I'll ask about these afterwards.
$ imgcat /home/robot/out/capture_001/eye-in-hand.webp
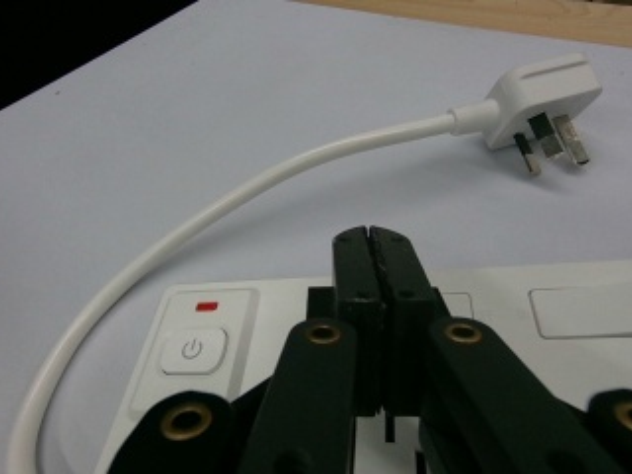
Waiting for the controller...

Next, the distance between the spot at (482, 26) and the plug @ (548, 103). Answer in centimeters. 17.8
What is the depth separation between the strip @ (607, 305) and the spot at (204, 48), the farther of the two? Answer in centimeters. 22.3
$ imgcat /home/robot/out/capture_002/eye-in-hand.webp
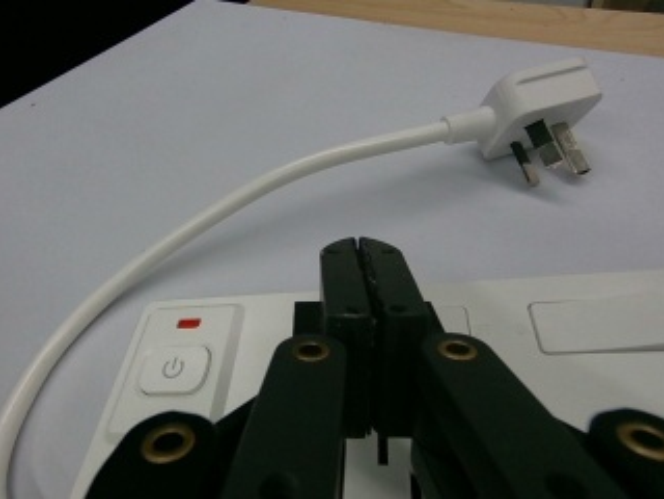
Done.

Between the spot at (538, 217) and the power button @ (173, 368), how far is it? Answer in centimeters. 12.9
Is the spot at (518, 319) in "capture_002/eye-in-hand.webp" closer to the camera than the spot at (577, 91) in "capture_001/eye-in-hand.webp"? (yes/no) Yes
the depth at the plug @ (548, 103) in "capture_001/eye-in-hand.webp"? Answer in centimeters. 14.7
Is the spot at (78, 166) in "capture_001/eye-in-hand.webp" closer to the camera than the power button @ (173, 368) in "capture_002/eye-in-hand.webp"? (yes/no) No
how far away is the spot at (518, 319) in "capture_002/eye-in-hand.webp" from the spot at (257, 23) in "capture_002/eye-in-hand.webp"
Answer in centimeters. 30.9
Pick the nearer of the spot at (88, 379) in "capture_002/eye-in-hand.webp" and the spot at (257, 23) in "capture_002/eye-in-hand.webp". spot at (88, 379) in "capture_002/eye-in-hand.webp"
